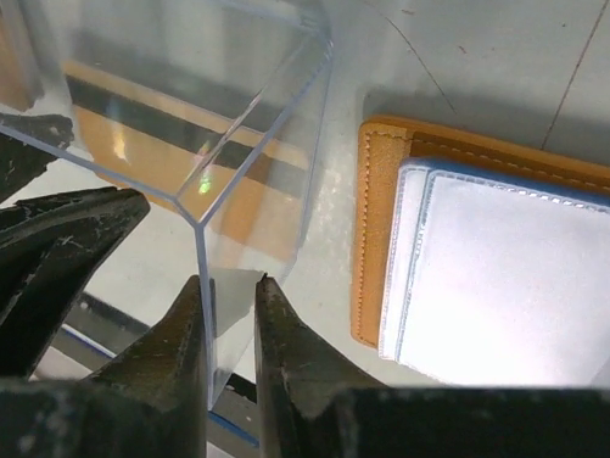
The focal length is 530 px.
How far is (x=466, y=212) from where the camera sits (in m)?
0.131

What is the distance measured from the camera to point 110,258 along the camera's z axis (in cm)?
26.5

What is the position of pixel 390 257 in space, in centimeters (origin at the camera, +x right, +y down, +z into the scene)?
(2.4, 0.8, 15.4)

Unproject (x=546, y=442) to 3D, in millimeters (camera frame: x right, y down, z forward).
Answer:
(15, 13, 34)

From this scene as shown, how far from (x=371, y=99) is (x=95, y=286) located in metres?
0.234

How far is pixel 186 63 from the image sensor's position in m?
0.146

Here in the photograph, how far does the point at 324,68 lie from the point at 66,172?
0.490ft

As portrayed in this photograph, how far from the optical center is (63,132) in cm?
18.6

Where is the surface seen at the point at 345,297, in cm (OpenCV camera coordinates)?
(1.4, 2.5, 19.3)

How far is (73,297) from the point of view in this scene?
0.520 feet

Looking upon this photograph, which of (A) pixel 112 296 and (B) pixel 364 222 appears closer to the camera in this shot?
(B) pixel 364 222

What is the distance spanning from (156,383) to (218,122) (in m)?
0.099

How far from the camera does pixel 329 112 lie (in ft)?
0.451

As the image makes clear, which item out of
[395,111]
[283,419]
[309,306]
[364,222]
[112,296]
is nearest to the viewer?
[283,419]

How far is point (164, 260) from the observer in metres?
0.238

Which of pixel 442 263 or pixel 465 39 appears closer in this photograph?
pixel 465 39

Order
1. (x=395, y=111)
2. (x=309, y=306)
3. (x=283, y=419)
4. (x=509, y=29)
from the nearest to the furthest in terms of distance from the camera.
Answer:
(x=283, y=419) → (x=509, y=29) → (x=395, y=111) → (x=309, y=306)

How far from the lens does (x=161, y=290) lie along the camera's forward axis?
26.4 centimetres

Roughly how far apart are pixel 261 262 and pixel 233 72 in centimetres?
7.6

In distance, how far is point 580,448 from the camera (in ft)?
0.113

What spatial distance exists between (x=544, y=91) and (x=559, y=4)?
18 mm
